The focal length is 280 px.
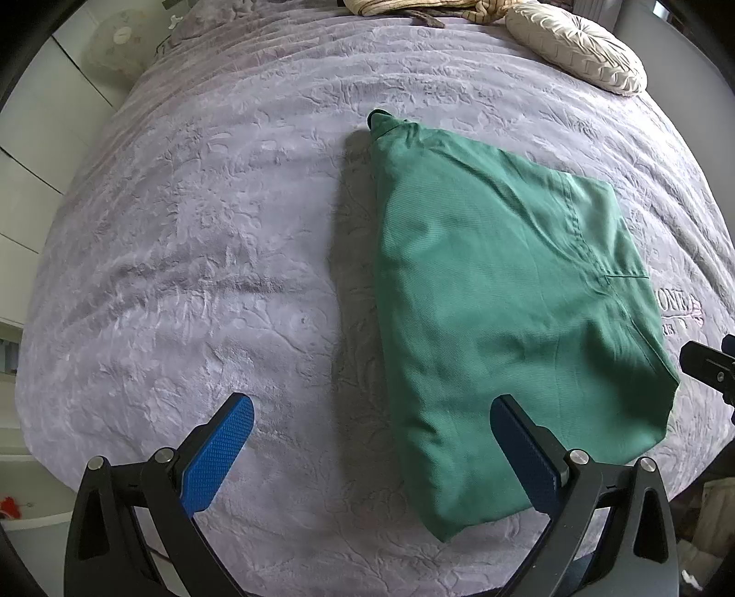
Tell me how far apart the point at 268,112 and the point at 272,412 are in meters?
0.382

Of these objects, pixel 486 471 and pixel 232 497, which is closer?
pixel 486 471

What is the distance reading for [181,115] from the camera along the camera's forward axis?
345 mm

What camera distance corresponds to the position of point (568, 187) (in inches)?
7.82

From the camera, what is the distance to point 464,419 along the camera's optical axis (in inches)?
6.07

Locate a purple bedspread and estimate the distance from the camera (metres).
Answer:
(206,252), 0.255 metres

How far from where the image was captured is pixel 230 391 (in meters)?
0.217

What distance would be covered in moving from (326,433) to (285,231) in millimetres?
184

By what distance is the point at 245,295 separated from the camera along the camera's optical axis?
0.240 meters

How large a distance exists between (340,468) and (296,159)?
30.8cm

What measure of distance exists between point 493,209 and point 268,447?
26.0cm

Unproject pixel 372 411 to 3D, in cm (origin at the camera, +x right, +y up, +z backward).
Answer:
(0.3, -7.4, -20.5)

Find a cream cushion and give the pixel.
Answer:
(579, 46)

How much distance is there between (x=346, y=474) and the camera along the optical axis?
192mm

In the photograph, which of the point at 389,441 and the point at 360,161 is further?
the point at 360,161

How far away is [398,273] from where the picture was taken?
19.3cm

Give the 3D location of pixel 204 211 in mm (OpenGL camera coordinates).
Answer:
(-187, 117, -270)

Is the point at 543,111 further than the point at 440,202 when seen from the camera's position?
Yes

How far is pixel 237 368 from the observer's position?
0.223 m
